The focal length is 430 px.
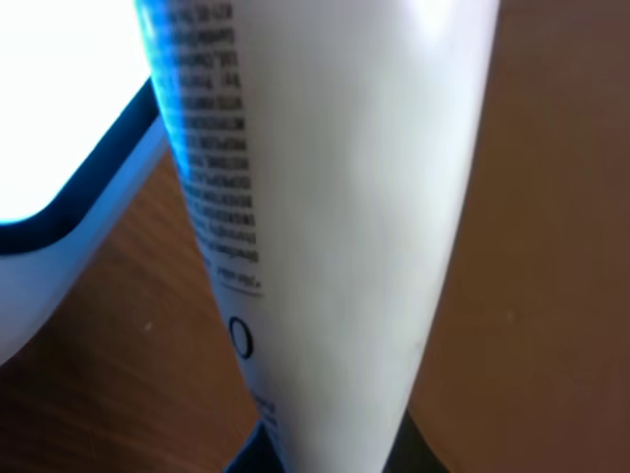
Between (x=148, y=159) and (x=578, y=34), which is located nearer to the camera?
(x=148, y=159)

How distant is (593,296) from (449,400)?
0.574ft

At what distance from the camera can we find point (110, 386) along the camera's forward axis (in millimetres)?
156

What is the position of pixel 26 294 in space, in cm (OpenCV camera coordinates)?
(-5.4, 1.1, 8.3)

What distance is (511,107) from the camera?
165mm

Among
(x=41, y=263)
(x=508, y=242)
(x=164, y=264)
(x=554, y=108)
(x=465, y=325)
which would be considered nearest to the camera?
(x=41, y=263)

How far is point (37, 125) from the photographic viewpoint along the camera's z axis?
76 mm

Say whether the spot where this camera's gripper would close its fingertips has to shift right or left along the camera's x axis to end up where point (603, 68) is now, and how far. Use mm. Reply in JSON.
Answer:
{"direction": "right", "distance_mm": 99}

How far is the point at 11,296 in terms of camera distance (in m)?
0.08

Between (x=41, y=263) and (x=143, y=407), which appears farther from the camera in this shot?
(x=143, y=407)

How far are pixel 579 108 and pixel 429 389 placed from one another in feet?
0.88

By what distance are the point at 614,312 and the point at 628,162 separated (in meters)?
0.11

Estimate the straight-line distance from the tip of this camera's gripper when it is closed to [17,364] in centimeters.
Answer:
10.2

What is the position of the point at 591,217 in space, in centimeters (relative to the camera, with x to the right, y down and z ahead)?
(13.0, -0.9, 19.2)

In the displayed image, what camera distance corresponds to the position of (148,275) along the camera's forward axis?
0.18 meters

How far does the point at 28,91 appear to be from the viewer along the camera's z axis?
0.245ft

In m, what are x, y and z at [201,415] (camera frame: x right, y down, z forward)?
(-0.049, 0.077, 0.186)

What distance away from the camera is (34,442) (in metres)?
0.13

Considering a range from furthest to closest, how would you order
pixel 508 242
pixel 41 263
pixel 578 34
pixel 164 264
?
pixel 508 242 > pixel 164 264 > pixel 578 34 > pixel 41 263

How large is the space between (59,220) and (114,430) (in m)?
0.10

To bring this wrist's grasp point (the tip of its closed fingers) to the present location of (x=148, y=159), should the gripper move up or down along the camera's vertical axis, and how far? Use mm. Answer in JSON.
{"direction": "up", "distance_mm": 52}

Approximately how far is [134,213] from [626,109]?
196mm

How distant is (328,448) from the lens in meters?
0.06

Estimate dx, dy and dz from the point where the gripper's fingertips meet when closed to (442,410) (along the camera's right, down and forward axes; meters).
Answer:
(0.111, 0.123, 0.284)

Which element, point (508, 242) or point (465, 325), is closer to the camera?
point (508, 242)

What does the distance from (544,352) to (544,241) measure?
110 mm

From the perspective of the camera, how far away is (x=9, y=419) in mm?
129
